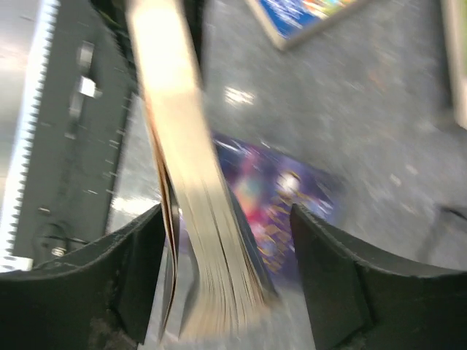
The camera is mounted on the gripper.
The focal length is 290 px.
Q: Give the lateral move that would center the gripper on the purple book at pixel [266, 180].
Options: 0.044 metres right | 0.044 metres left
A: 0.044 metres right
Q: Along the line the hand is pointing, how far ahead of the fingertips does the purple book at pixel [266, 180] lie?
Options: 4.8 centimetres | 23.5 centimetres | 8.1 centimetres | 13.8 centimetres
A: 13.8 centimetres
